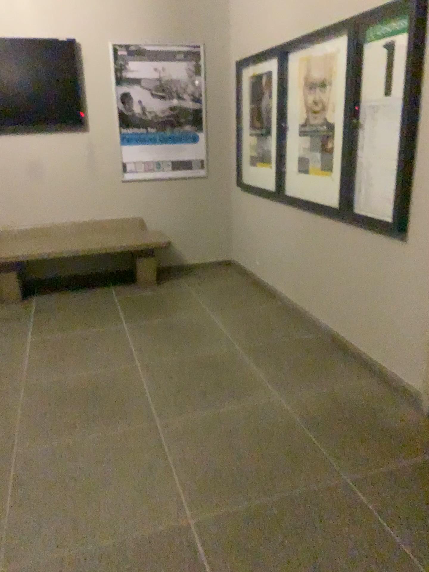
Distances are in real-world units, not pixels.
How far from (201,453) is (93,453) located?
1.64ft

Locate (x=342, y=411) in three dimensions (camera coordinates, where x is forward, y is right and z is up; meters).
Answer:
(2.51, 0.67, -0.69)

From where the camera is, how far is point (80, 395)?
272cm

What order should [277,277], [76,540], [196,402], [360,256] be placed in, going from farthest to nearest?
[277,277]
[360,256]
[196,402]
[76,540]

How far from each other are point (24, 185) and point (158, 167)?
1.27m

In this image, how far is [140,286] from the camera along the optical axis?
14.7 feet

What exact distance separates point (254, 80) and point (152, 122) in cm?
109

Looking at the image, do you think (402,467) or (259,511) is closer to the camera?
(259,511)

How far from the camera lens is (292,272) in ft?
12.6

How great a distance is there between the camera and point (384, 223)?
2.65 m

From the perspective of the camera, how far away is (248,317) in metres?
3.74

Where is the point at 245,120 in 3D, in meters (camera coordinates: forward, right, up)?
(4.40, 0.30, 1.46)

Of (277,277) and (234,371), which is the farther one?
(277,277)

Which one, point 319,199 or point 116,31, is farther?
point 116,31

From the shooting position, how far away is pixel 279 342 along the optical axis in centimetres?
332

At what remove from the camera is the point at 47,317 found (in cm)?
386

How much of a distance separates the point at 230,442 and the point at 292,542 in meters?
0.62

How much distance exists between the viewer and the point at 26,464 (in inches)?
85.2

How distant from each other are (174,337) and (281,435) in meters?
1.31

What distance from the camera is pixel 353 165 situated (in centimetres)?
288

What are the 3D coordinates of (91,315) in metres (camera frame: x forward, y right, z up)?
(3.88, -0.99, -0.29)

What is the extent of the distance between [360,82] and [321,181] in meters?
0.71

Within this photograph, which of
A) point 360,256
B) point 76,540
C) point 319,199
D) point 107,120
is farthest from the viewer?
point 107,120
